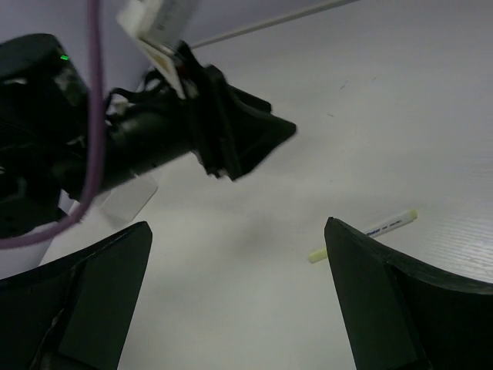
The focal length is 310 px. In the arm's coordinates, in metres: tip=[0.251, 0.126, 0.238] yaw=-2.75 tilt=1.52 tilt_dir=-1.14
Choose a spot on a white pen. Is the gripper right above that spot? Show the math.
White pen: pixel (406, 217)
Spot straight below the gripper: (363, 315)
Error right in the image: about 0.065 m
Error up in the image: about 0.085 m
Image right, in the arm's axes = (cos(yaw), sin(yaw)) = (cos(-2.75), sin(-2.75)) = (-0.924, -0.382)
Image up, in the arm's axes = (-sin(yaw), cos(yaw)) = (0.382, -0.924)
Move = error right * image right + error up * image up = 0.065 * (-0.924, -0.382) + 0.085 * (0.382, -0.924) = (-0.028, -0.103) m
Goal = tip + move = (0.251, 0.126) + (-0.028, -0.103) = (0.223, 0.023) m
Length of the move = sqrt((-0.028)^2 + (-0.103)^2) = 0.107 m
Lined up (within 0.02 m)? 0.107 >= 0.02, so no
